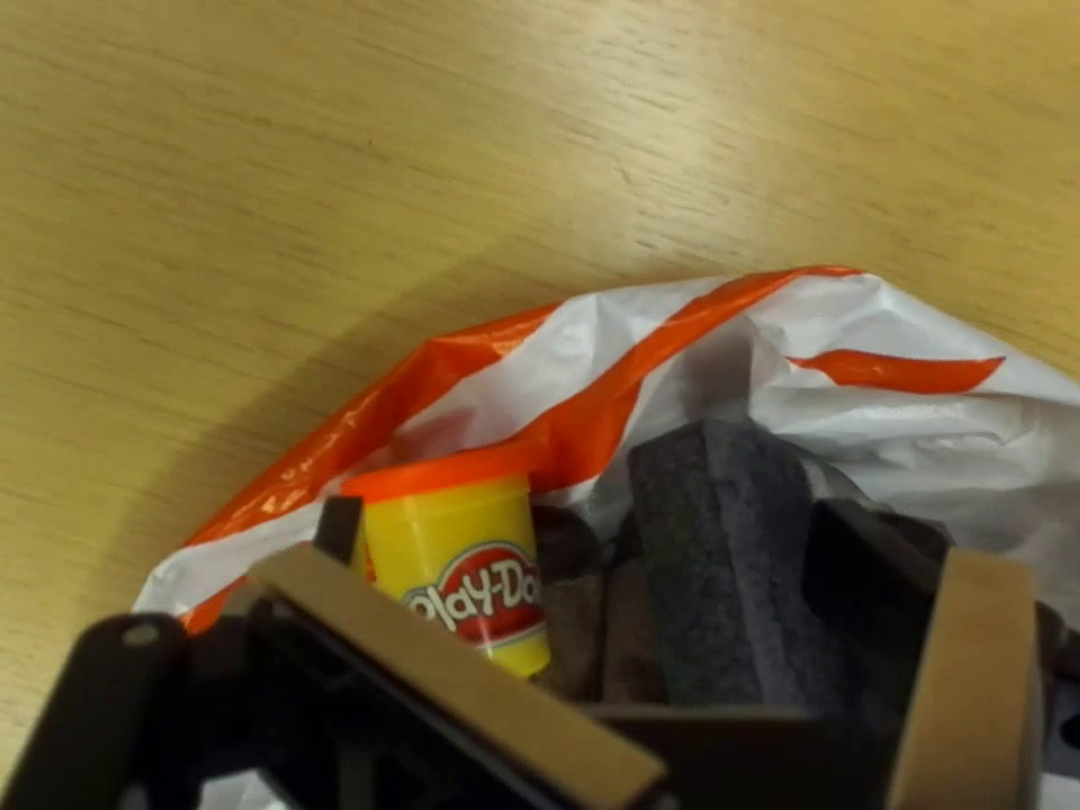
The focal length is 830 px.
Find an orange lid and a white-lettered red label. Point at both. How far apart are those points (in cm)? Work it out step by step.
Orange lid: pixel (492, 462), depth ~ 19.0 cm
White-lettered red label: pixel (482, 600), depth ~ 18.8 cm
Gap across the image ~ 3.1 cm
Depth gap = 19.0 - 18.8 = 0.2 cm
Distance = sqrt(gap across the image**2 + depth gap**2) = sqrt(3.1**2 + 0.2**2) = 3.1 cm
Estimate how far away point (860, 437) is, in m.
0.209
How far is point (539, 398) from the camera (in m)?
0.217
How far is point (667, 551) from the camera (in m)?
0.195
